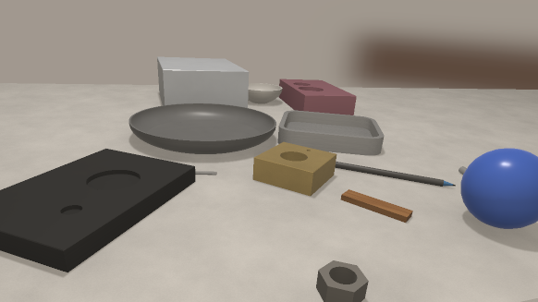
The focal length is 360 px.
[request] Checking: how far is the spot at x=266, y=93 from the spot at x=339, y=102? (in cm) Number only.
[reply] 13.6
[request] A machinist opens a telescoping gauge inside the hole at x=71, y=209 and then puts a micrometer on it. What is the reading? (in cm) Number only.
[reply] 1.4
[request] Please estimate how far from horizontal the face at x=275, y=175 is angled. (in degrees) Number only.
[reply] 90
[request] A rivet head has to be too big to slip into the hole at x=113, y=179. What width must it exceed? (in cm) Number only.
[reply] 4.3
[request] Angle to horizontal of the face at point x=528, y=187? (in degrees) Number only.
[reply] 64
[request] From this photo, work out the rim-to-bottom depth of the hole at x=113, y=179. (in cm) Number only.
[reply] 0.4
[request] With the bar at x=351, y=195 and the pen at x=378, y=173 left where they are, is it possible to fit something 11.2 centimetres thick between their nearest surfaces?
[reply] no
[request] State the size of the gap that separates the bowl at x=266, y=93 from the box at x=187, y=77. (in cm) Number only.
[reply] 0.9
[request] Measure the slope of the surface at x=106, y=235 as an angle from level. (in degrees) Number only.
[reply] 90
